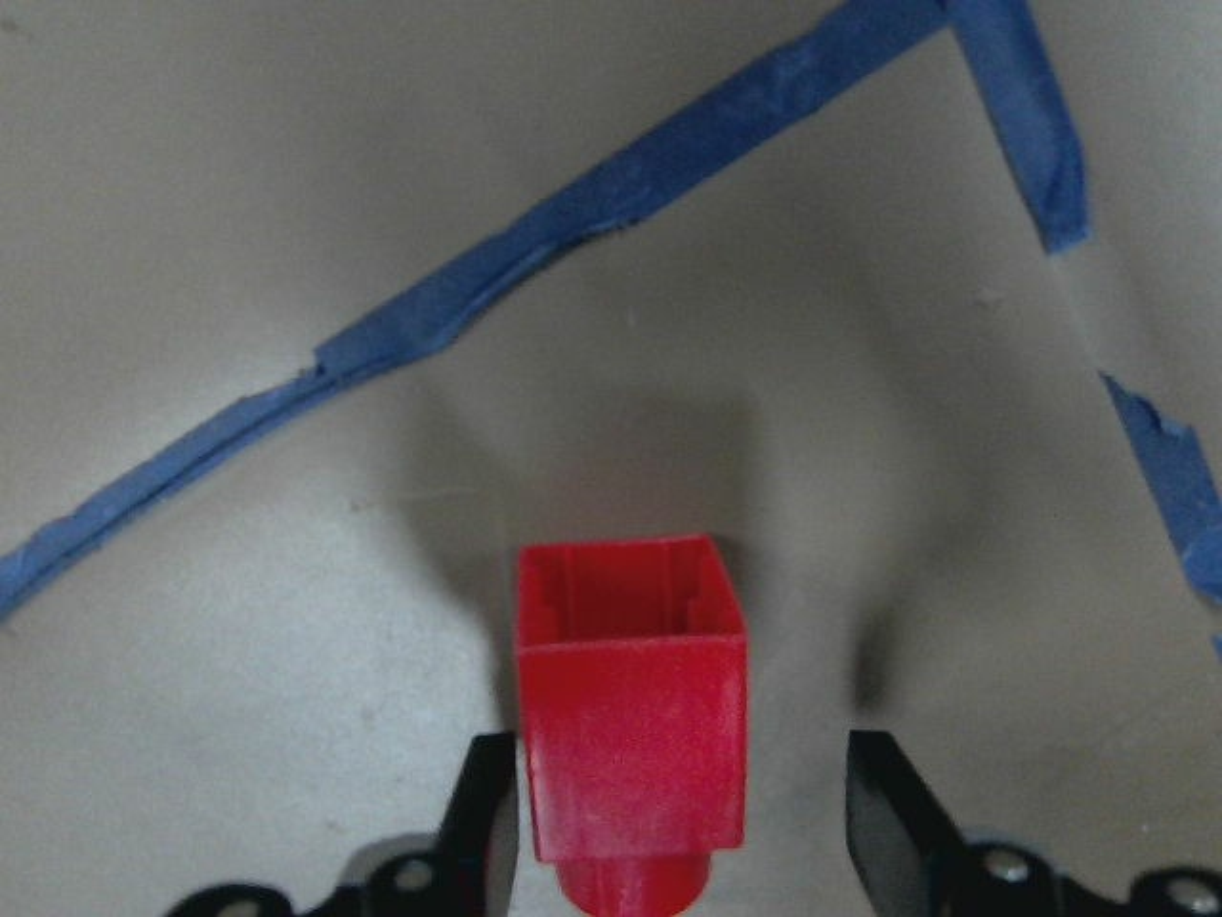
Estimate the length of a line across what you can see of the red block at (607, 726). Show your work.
True span ≈ 3.0 cm
Edges: (524, 726), (745, 726)
Span in pixels = 745 - 524 = 221 px
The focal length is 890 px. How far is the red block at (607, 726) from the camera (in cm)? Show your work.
Distance = focal length · true span / span in pixels = 890 · 3.0 / 221 = 12.1 cm
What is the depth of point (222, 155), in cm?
12.1
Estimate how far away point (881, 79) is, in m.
0.124
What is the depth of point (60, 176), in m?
0.121
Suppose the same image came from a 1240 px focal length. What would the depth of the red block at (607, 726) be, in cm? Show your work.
Distance = focal length · true span / span in pixels = 1240 · 3.0 / 221 = 16.8 cm
